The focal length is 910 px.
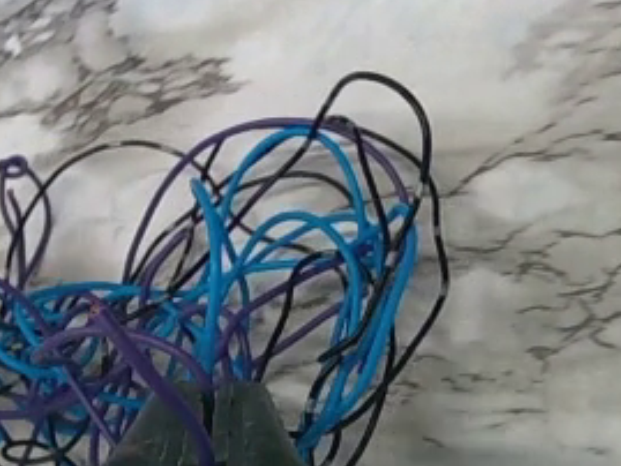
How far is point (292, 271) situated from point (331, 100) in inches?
1.74

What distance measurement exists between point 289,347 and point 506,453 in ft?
0.18

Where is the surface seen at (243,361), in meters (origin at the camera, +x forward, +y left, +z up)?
(0.214, 0.016, -0.031)

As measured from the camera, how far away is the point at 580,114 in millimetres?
195

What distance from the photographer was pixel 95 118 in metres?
0.26

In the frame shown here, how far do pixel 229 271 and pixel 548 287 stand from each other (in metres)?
0.07

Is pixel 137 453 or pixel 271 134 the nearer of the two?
pixel 137 453

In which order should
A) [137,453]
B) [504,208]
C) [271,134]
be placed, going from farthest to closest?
1. [271,134]
2. [504,208]
3. [137,453]

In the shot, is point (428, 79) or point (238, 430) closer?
point (238, 430)

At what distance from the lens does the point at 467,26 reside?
21.3 cm

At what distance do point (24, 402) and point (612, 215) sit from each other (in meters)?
0.16

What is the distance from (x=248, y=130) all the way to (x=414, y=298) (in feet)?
0.21

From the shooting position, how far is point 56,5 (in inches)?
11.13

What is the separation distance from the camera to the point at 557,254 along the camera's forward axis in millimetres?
190

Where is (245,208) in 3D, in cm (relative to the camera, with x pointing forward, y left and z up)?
(22.7, 1.6, 0.6)

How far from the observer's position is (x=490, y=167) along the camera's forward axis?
0.20m

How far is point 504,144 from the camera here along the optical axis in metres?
0.20

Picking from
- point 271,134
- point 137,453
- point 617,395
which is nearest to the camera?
point 137,453

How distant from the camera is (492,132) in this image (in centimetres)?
20.4

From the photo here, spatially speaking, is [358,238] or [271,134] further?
[271,134]

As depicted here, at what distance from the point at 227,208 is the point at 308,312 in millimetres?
34

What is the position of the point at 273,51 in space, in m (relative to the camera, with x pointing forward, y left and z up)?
(0.238, 0.010, 0.047)

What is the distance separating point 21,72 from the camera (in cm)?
28.3
